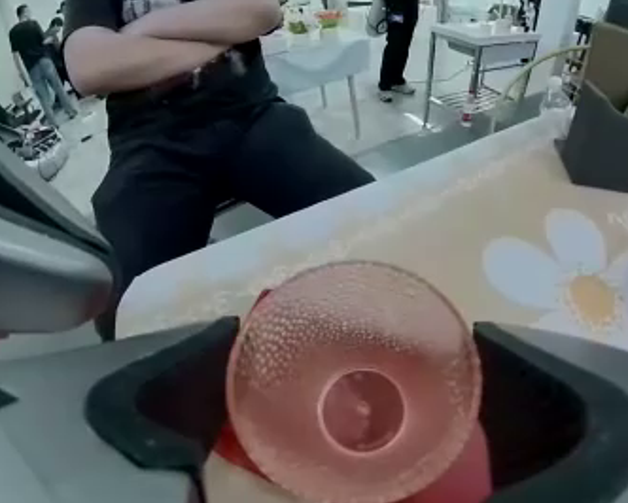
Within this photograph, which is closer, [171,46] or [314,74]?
[171,46]

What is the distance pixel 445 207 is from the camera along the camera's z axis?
9.67 inches

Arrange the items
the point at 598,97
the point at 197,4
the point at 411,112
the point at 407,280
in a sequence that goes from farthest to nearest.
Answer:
the point at 411,112
the point at 197,4
the point at 598,97
the point at 407,280

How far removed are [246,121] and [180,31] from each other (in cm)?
20.9

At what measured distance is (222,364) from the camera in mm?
82

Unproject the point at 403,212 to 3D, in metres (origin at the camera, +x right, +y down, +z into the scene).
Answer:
(0.081, -0.033, 0.250)

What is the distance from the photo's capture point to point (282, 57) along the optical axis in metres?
1.27

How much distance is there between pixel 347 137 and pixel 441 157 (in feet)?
5.95

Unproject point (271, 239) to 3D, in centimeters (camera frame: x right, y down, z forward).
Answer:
(-3.7, -1.0, 25.5)

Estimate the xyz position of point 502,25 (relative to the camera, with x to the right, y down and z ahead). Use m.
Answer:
(1.153, -1.349, 1.155)

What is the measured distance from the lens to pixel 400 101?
2195 millimetres

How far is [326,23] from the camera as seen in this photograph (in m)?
1.30

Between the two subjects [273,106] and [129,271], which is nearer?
[129,271]

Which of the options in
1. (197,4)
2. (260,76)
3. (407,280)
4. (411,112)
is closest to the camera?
(407,280)

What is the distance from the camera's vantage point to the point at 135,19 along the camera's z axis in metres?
0.37

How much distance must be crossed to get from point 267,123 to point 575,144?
50.2 centimetres

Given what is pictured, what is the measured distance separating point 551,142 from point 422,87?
2604 millimetres

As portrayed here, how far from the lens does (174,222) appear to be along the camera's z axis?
18.74 inches

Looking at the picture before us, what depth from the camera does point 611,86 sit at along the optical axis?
16.7 centimetres

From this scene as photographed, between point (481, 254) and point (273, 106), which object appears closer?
point (481, 254)

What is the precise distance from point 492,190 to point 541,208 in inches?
2.06

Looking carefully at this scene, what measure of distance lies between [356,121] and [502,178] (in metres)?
1.90

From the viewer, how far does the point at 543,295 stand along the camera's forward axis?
6.97 inches
